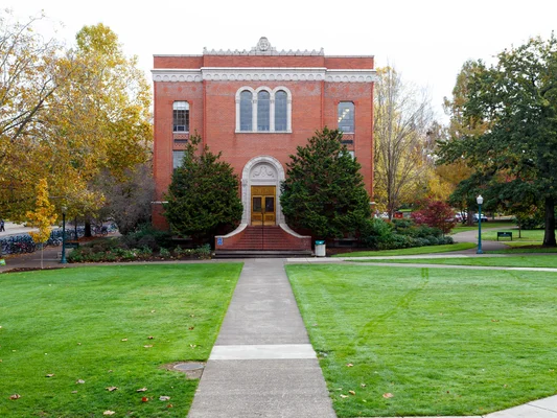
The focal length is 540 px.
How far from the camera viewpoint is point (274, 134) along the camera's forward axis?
3338cm

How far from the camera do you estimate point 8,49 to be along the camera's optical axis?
24.9m

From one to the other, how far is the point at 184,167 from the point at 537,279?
19250mm

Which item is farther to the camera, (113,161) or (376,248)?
(113,161)

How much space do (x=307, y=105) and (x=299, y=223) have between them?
778 centimetres

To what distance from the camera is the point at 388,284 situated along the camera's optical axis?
16949 mm

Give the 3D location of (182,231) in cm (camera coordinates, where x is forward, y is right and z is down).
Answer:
(2972, -535, 125)

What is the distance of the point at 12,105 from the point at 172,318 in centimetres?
1829

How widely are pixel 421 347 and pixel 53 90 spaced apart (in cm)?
2227

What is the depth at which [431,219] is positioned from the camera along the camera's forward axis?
35474 mm

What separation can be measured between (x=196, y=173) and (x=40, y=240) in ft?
31.1

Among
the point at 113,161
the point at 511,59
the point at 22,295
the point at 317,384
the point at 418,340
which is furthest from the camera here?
the point at 113,161

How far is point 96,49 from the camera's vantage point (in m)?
39.8

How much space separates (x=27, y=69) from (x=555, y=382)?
25.3 meters

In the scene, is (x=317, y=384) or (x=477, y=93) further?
(x=477, y=93)

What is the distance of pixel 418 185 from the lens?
46968 mm

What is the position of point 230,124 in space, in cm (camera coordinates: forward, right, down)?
(3334, -299, -523)

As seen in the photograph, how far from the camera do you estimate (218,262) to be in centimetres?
2578

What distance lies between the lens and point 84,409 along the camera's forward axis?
6386mm

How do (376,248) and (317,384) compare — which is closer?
(317,384)

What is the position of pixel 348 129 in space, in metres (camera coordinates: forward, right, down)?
(34.46, 4.47, -5.11)

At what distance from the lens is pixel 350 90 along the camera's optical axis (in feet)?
112

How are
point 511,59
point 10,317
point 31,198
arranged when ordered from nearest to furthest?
point 10,317
point 31,198
point 511,59
